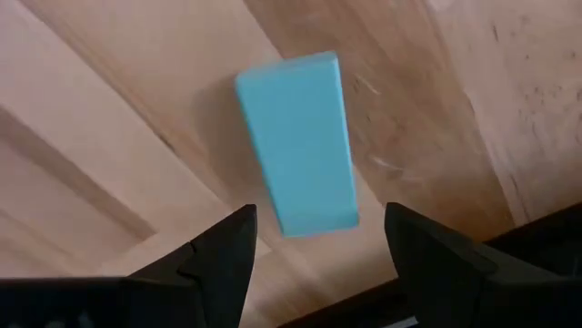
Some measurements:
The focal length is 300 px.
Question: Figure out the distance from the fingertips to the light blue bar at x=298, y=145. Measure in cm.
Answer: I estimate 3.1 cm.

